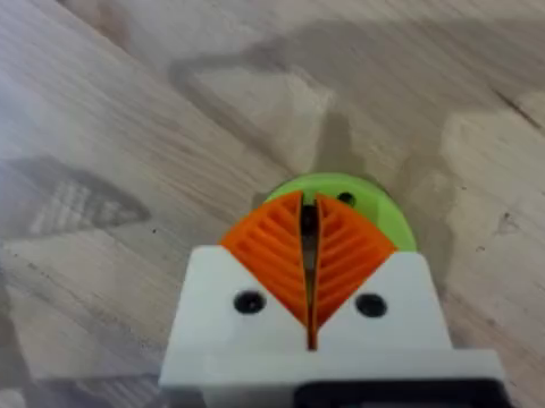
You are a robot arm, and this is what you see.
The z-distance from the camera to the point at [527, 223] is 20.5 cm.
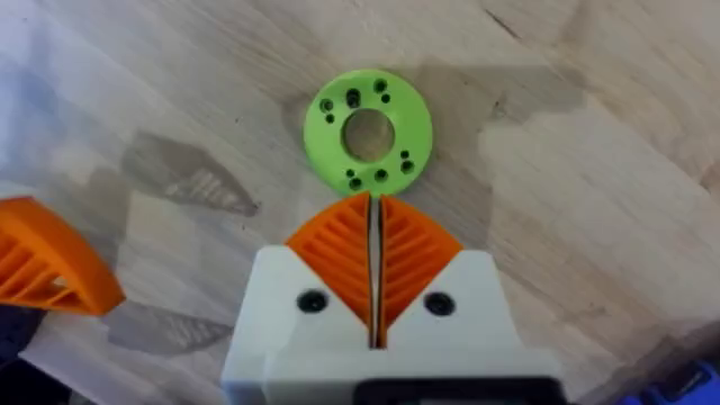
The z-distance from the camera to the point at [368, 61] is 28.7 cm.
